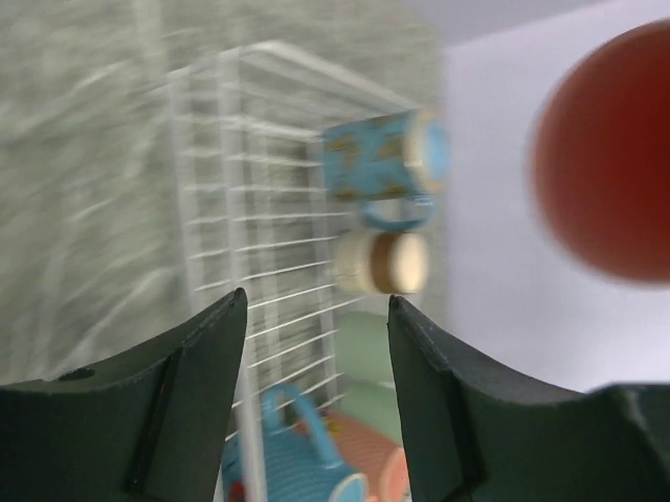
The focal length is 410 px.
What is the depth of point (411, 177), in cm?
38.3
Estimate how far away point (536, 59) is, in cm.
78.6
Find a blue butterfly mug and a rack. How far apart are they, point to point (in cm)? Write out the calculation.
Blue butterfly mug: at (387, 157), depth ≈ 38.5 cm
Rack: at (252, 109), depth ≈ 42.0 cm
Gap across the image ≈ 14.6 cm
Depth gap = 42.0 − 38.5 = 3.5 cm
Straight-line distance = √(gap across the image² + depth gap²) = √(14.6² + 3.5²) = 15.0 cm
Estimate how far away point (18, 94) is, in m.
0.258
